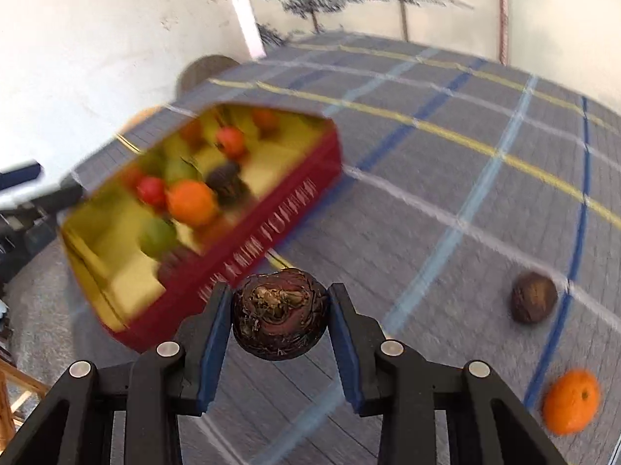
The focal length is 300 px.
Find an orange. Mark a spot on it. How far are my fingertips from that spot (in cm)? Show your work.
Where the fingertips would meet: pixel (281, 297), depth ≈ 12.9 cm
Orange: pixel (191, 202), depth ≈ 24.4 cm
Ahead = object depth - fingertip depth = 24.4 - 12.9 = 11.5 cm
Right of the fingertips ≈ -7.3 cm
Down from the fingertips ≈ -4.6 cm
Straight-line distance = √(ahead² + right² + down²) = √(11.5² + (-7.3)² + (-4.6)²) = 14.4 cm
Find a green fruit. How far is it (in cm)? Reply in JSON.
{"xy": [158, 236], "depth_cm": 22.8}
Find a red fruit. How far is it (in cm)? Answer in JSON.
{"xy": [151, 189], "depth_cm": 28.6}
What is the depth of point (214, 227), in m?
0.259
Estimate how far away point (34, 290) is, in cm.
121.6
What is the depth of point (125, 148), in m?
0.446
